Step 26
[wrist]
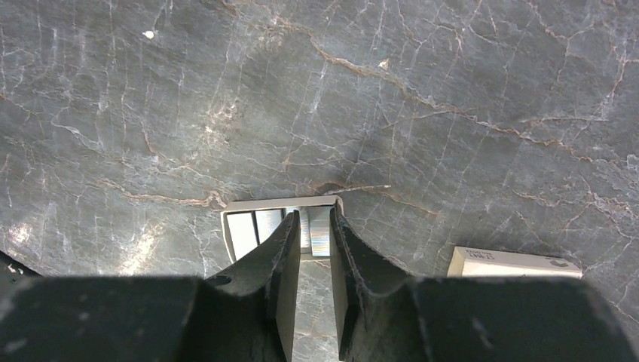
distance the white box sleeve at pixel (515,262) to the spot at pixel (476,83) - 8.5 centimetres
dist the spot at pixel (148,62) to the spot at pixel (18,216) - 12.1 centimetres
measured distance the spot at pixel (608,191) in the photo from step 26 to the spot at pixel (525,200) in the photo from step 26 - 3.6 centimetres
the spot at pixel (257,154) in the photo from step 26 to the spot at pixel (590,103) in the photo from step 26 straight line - 15.0 centimetres
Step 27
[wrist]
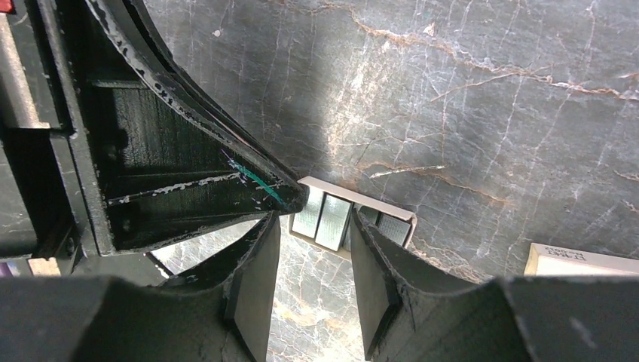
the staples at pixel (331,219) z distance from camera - 16.3 centimetres
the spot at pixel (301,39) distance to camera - 15.1 centimetres
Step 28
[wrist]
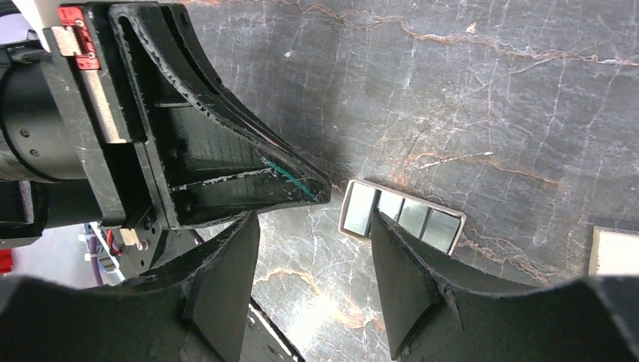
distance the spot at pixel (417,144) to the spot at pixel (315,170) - 5.3 centimetres
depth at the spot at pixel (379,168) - 17.4 centimetres
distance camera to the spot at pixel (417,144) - 16.2 centimetres
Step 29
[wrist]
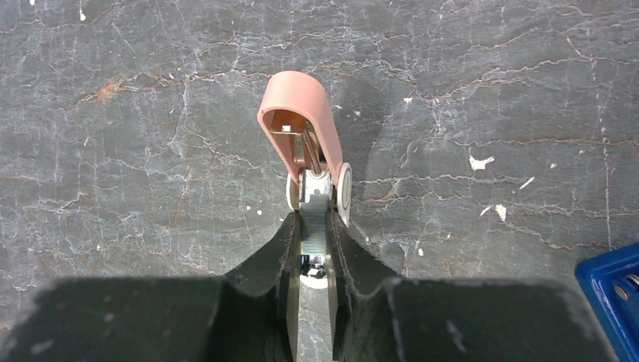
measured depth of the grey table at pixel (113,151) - 21.3 centimetres
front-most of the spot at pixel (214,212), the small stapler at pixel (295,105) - The small stapler at pixel (295,105)
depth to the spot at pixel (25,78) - 23.3 centimetres
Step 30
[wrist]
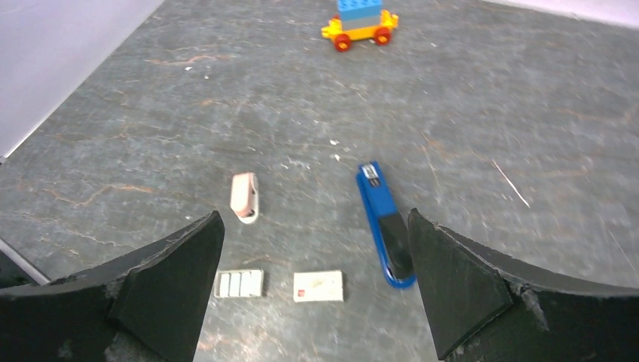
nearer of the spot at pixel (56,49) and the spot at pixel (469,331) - The spot at pixel (469,331)
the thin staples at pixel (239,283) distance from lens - 38.7 centimetres
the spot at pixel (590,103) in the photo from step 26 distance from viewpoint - 13.9 centimetres
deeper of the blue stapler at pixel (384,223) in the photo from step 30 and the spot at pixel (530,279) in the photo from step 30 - The blue stapler at pixel (384,223) in the photo from step 30
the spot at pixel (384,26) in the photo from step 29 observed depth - 16.7 centimetres
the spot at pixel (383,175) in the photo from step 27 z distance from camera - 15.1 centimetres
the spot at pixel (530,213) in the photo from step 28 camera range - 13.7 centimetres
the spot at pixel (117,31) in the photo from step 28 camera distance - 11.6 centimetres
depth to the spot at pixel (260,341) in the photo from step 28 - 23.5 centimetres
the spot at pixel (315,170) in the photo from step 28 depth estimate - 17.1 centimetres
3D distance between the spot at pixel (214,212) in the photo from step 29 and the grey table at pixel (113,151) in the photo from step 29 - 8.5 centimetres
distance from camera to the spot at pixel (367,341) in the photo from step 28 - 18.6 centimetres
